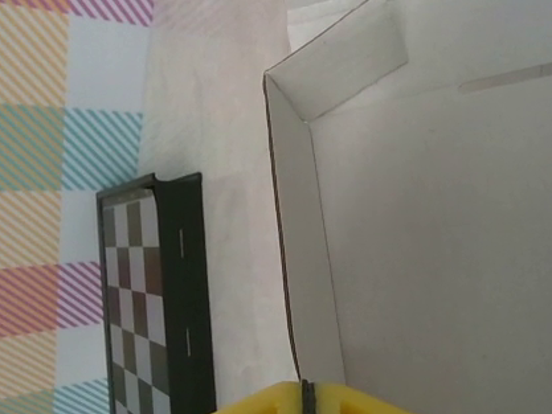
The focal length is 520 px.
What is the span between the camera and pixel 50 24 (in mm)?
486

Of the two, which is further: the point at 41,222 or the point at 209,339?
the point at 41,222

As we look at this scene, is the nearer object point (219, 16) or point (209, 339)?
point (219, 16)

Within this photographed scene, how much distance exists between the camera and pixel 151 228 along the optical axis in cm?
42.9

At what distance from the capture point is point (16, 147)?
1.686 feet

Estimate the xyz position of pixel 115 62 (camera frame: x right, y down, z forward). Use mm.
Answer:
(-158, -143, 527)

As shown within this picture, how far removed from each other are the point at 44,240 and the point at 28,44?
0.200 meters

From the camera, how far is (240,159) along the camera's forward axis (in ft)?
1.257

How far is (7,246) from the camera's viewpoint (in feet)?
1.798

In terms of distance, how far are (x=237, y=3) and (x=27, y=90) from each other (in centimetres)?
24.0

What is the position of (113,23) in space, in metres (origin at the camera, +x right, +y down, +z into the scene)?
(-0.156, -0.177, 0.512)

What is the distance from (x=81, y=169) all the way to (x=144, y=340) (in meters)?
0.203

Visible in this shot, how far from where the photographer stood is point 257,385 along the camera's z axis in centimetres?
37.4

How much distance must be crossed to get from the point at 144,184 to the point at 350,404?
375 millimetres

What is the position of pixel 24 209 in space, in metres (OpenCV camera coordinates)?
(-0.255, 0.003, 0.541)

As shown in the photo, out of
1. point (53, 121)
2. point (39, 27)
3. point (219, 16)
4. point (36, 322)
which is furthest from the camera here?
point (36, 322)

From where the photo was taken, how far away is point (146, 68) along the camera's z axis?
543mm

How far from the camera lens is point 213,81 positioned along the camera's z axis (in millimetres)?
415

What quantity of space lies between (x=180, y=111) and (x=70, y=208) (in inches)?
7.21

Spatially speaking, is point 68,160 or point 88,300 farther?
point 88,300

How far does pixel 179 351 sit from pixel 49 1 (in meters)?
0.330

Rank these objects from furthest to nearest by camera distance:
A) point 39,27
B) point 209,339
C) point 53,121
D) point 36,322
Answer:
1. point 36,322
2. point 53,121
3. point 39,27
4. point 209,339

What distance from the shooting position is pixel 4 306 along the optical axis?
571 millimetres
